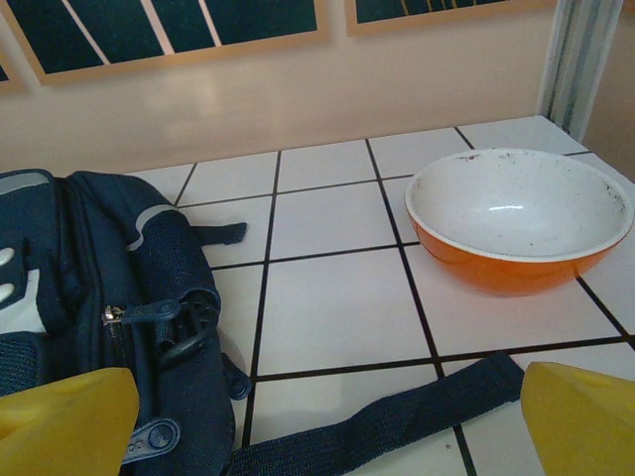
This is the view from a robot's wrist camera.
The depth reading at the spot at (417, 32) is 41.9 centimeters.
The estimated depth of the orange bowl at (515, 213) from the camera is 25.8 centimeters.
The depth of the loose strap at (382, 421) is 17.8 centimeters.
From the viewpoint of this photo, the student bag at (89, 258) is 24.3 centimeters away.
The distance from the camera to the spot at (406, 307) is 24.0 centimeters.
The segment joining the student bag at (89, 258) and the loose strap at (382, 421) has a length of 19.8 centimeters.
